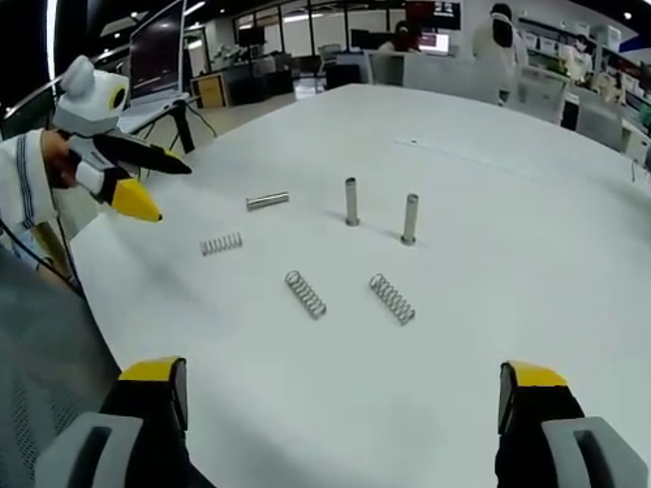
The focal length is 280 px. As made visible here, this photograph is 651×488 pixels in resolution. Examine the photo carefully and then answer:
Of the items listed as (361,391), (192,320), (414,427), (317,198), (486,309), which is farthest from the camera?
(317,198)

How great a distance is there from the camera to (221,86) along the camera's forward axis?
413.7 cm

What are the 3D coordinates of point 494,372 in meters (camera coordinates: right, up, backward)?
(0.134, -0.104, -0.173)

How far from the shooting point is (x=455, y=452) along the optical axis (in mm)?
134

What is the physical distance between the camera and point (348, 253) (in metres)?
0.294

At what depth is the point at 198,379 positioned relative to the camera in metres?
0.196

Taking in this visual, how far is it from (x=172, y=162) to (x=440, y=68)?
1.254 metres

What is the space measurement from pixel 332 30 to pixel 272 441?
20.631 ft

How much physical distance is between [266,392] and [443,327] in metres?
0.155

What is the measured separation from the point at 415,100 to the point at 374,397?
0.901m

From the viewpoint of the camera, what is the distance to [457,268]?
0.260 m

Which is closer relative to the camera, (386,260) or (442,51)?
(386,260)

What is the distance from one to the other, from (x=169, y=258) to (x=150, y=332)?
0.367 feet

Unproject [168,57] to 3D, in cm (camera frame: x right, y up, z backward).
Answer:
(-35.7, 41.4, -43.7)

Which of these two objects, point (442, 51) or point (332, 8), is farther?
point (332, 8)

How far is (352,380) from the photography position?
19.0 cm

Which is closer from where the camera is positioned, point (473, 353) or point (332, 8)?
point (473, 353)

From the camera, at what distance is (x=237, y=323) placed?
0.238 meters

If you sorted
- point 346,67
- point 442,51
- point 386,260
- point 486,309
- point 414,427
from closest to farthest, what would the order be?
1. point 414,427
2. point 486,309
3. point 386,260
4. point 442,51
5. point 346,67

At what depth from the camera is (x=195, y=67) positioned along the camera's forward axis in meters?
4.530

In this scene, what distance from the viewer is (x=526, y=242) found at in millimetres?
275

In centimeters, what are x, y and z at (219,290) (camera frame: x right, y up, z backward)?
(-11.1, -4.8, -26.9)

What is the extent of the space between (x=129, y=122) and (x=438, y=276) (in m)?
0.640
